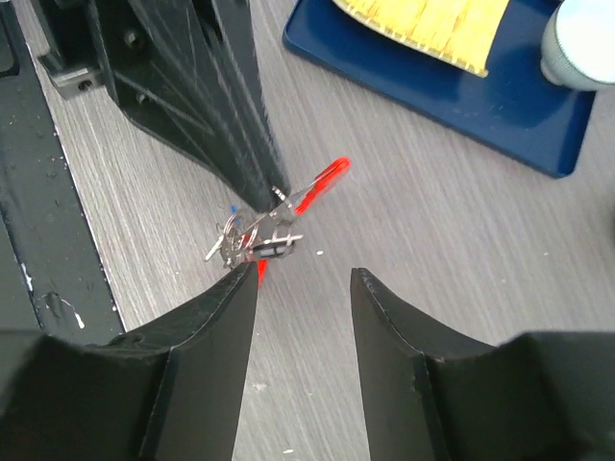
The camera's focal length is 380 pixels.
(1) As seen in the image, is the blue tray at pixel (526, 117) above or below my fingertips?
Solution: above
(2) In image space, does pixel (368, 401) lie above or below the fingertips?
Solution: below
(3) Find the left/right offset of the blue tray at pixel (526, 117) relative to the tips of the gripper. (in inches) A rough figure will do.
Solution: 10in to the right
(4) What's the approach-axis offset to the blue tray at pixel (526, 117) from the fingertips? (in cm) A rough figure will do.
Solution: 30cm
